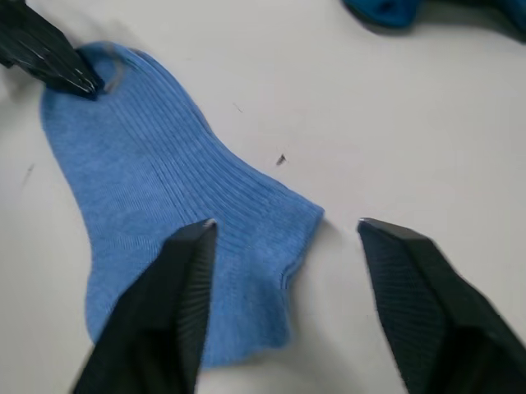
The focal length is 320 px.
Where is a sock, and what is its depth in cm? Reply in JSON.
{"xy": [149, 171], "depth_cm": 16.8}
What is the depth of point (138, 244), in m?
0.150
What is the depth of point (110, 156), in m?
0.179
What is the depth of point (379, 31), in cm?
20.2
